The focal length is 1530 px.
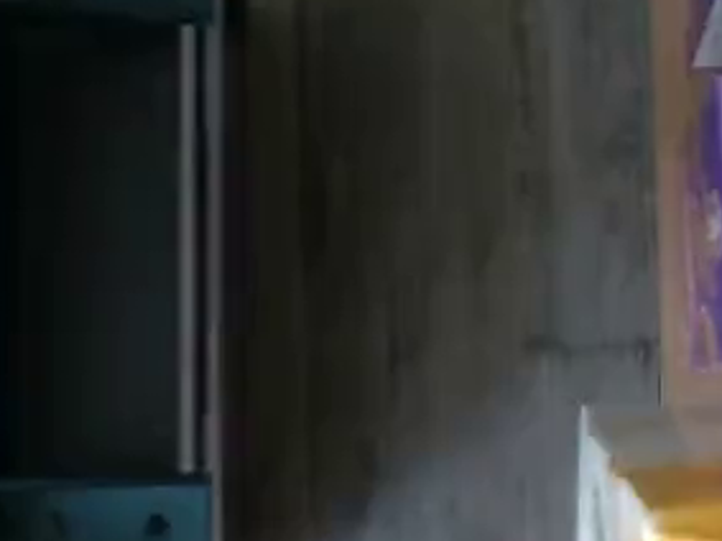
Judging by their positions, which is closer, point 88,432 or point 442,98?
point 88,432

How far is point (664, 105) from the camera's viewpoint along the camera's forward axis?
93.8 cm

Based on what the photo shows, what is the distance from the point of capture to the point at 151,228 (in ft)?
2.28

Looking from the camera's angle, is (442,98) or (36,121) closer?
(36,121)

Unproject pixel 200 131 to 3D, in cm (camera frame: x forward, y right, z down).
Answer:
(72.2, -7.4, -6.4)

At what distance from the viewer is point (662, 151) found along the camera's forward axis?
3.068 feet

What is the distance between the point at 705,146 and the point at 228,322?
337mm

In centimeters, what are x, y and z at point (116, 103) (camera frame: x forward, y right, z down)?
(70.3, -10.9, -7.5)

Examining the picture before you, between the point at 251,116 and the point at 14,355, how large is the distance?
14.85 inches

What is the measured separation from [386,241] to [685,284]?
211 millimetres

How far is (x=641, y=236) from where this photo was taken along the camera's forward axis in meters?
1.00

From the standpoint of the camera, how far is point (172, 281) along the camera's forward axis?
27.30 inches

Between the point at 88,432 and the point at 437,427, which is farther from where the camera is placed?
the point at 437,427

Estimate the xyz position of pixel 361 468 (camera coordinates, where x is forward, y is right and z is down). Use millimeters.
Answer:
(1001, 0, 128)

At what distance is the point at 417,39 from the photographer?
1.03m

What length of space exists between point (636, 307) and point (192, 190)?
1.285ft

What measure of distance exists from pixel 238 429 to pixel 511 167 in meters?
0.25

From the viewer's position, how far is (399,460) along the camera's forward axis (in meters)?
1.00

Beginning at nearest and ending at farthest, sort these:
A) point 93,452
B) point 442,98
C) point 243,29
point 93,452
point 243,29
point 442,98

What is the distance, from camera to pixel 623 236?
99.8 centimetres

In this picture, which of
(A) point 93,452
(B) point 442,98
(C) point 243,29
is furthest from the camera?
(B) point 442,98

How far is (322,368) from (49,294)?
33.8cm

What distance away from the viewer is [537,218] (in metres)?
1.00
